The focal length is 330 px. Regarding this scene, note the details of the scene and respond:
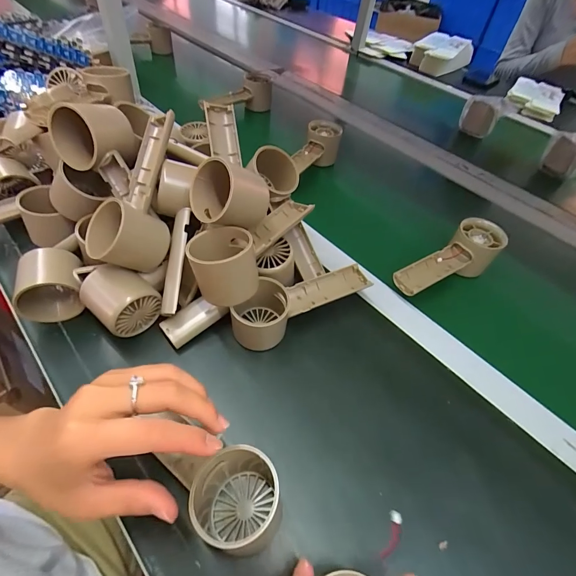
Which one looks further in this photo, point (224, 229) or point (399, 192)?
point (399, 192)

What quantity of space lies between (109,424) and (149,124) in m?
0.295

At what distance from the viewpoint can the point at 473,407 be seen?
31.8 cm

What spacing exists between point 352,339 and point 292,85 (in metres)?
0.733

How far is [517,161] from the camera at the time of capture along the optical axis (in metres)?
0.976

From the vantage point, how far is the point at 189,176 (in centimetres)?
33.8

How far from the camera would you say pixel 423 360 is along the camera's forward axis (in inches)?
13.63

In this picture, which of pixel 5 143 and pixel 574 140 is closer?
pixel 5 143

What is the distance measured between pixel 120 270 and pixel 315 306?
19.5 cm

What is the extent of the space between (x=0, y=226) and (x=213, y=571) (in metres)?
0.431

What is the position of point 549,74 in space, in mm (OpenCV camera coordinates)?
(834, -683, 1059)

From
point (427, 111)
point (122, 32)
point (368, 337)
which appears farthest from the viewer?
point (427, 111)

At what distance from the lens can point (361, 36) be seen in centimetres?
100.6

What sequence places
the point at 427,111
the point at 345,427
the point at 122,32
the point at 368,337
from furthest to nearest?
the point at 427,111
the point at 122,32
the point at 368,337
the point at 345,427

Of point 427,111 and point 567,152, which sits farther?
point 427,111

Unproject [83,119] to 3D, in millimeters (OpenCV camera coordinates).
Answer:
(-186, -153, 301)

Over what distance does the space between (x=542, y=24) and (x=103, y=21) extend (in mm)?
1254

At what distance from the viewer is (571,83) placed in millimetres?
1076

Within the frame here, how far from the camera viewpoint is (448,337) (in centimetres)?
36.5

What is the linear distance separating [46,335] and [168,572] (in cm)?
23.8

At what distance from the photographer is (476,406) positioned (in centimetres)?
31.9

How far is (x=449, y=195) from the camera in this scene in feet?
1.932

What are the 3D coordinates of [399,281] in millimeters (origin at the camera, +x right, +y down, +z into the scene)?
(131, -8, 388)
